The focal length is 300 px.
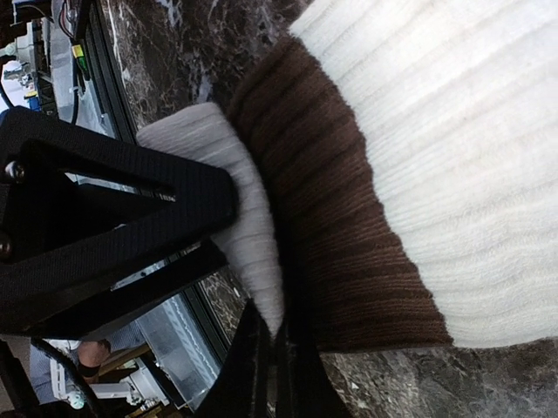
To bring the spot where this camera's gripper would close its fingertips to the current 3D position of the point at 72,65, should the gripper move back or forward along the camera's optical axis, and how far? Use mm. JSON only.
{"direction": "forward", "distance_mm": 185}

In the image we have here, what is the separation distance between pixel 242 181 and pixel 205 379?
27.1cm

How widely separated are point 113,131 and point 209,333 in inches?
6.91

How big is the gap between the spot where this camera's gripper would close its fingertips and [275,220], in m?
0.03

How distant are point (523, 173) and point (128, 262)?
8.5 centimetres

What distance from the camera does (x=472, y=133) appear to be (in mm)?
45

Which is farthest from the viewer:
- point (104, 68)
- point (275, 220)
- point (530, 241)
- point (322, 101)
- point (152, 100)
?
point (104, 68)

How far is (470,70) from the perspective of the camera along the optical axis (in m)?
0.04

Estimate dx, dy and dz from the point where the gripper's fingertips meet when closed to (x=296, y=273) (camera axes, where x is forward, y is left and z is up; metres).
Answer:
(0.012, -0.007, 0.010)

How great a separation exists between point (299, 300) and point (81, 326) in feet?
0.24

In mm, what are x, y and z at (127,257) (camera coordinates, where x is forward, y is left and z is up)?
(64, 34, -11)

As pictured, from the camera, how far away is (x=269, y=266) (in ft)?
0.26

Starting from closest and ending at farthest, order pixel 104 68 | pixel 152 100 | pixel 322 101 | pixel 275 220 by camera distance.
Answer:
pixel 322 101, pixel 275 220, pixel 152 100, pixel 104 68

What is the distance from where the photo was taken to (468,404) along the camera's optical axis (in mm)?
62

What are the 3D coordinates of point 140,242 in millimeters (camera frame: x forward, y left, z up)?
(67, 31, -8)

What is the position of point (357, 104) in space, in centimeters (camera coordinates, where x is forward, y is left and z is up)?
(6.1, -1.9, 2.3)

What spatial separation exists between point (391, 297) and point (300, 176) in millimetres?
40

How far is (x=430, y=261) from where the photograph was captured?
0.196ft

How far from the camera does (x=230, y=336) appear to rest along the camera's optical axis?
0.17m

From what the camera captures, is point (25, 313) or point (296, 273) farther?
point (296, 273)

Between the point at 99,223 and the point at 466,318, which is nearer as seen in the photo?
the point at 466,318

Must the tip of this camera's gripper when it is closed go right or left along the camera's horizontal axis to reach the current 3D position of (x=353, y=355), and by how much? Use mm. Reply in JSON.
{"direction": "right", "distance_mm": 28}

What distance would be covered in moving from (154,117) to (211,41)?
0.07 metres

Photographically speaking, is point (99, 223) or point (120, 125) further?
point (120, 125)

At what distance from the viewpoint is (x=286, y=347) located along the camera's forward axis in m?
0.06

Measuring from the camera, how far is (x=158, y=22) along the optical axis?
0.366 ft

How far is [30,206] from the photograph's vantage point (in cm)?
6.8
